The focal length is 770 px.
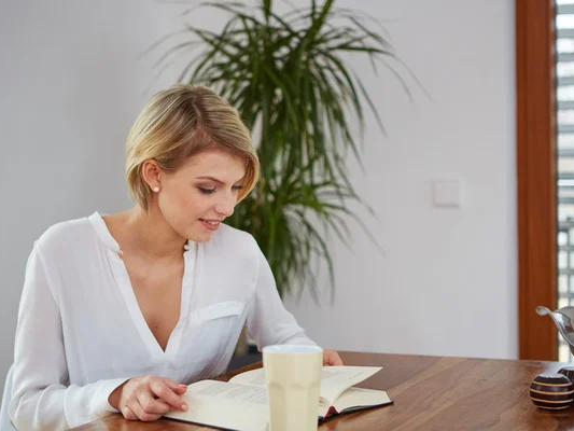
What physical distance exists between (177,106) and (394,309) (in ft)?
5.64

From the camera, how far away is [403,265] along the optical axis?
303cm

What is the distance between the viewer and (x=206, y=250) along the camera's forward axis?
1738 mm

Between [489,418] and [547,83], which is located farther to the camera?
[547,83]

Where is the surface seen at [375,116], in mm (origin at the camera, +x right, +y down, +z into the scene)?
(351, -392, 3046)

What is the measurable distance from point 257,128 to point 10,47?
104 centimetres

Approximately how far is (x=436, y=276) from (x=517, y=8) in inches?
41.4

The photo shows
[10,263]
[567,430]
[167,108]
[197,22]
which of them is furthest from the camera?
[197,22]

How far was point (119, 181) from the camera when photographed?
3085 millimetres

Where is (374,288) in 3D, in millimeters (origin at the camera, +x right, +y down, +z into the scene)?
(351, 292, 3081)

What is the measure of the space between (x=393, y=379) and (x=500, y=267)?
1603 millimetres

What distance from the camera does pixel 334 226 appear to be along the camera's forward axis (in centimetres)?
277

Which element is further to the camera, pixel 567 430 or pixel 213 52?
pixel 213 52

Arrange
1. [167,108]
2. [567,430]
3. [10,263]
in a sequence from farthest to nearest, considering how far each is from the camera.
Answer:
[10,263] → [167,108] → [567,430]

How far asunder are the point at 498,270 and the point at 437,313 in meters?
0.29

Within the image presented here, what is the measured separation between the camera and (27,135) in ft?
8.53

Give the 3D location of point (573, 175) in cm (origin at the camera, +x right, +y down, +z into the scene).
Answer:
(107, -15, 286)

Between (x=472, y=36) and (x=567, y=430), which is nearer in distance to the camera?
(x=567, y=430)

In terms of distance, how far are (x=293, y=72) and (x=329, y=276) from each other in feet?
2.90

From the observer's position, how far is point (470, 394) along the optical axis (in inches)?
51.3

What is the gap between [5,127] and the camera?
8.28 ft

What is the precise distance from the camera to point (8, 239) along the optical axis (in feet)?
8.32

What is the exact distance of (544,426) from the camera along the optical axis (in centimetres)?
112
